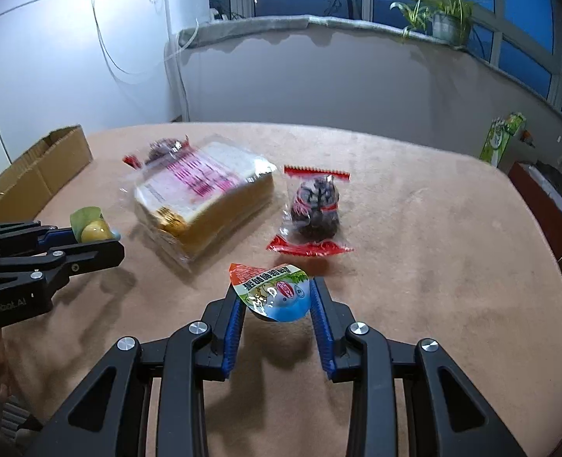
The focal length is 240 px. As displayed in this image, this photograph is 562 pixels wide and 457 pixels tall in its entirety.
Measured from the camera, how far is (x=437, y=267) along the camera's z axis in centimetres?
15.1

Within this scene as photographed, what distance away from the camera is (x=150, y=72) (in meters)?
0.533

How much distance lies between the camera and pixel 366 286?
14.5 cm

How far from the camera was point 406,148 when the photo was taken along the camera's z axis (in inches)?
10.94

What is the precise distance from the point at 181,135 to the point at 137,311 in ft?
0.877

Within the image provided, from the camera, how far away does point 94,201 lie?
0.692 ft

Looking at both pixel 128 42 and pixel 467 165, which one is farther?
pixel 128 42

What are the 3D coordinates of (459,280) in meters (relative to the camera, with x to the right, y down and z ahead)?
(0.134, 0.040, 0.141)

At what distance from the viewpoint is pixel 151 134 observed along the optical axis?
325 mm

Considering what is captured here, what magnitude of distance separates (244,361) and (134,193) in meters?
0.150

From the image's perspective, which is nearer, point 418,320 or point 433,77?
point 418,320

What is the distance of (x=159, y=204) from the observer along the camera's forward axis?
15.2cm

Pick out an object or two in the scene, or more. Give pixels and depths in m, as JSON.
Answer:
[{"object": "tan tablecloth", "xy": [429, 248], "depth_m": 0.164}]

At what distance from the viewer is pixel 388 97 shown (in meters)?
0.578

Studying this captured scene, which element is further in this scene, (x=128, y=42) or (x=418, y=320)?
(x=128, y=42)

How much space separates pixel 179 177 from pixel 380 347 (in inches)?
6.76

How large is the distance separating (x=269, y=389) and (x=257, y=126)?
31.1cm

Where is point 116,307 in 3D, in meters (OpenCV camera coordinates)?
(-0.111, 0.054, 0.129)
